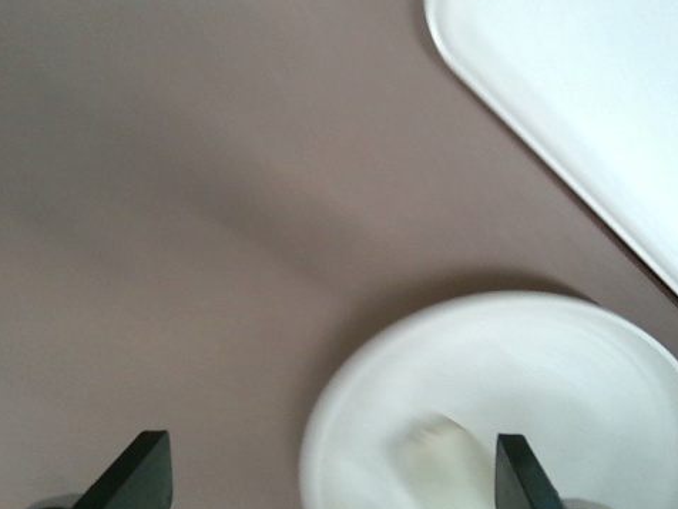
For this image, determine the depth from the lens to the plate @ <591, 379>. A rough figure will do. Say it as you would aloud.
two hundred sixty-six millimetres

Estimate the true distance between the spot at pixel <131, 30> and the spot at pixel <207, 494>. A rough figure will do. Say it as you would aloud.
two hundred forty-three millimetres

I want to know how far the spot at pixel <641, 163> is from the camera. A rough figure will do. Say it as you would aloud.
two hundred forty-two millimetres

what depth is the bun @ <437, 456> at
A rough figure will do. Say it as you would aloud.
two hundred seventy-nine millimetres

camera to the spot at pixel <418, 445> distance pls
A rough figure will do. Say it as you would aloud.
two hundred eighty-one millimetres

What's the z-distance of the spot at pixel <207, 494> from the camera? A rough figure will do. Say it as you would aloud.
three hundred eleven millimetres

